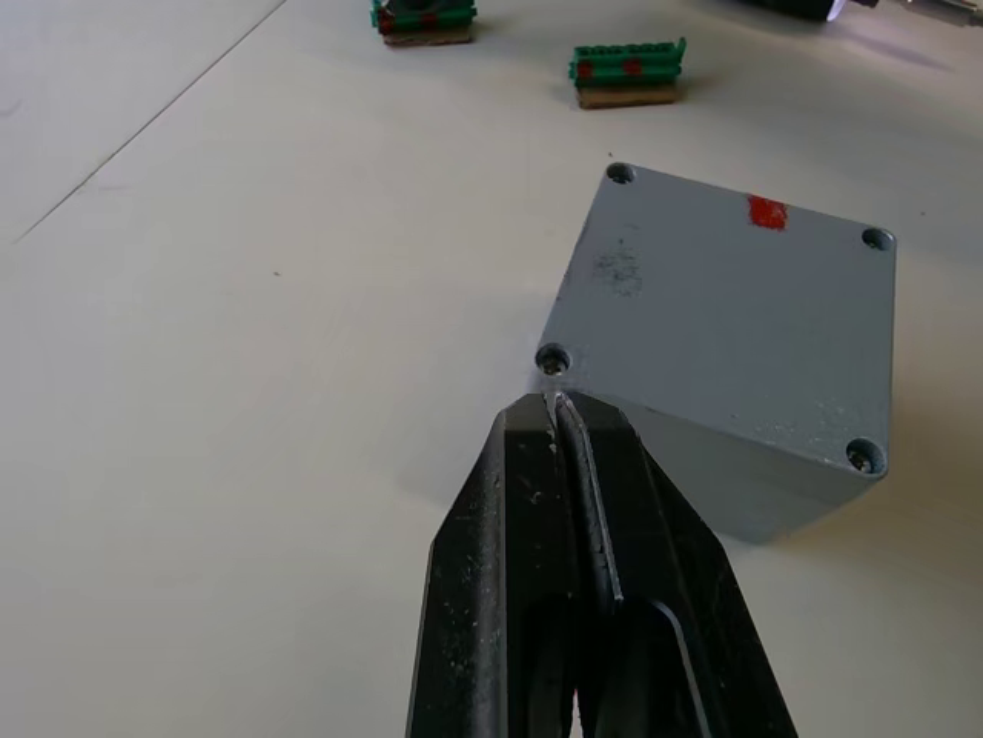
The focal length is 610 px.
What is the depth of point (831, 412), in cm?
12.7
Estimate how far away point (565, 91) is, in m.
0.265
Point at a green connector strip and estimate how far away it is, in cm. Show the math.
Position in the image: (636, 62)
Edges: (568, 69), (681, 60)
Size in the image = √((681 - 568)² + (69 - 60)²) = 113 px
Physical size ≈ 4.8 cm
Distance from the camera = focal length · physical size / size in the image = 610 · 4.8 / 113 = 25.9 cm
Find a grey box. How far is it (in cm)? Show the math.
Position in the image: (725, 314)
Edges: (551, 316), (890, 403)
Size in the image = √((890 - 551)² + (403 - 316)²) = 350 px
Physical size ≈ 7.5 cm
Distance from the camera = focal length · physical size / size in the image = 610 · 7.5 / 350 = 13.1 cm
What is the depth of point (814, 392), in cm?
12.9
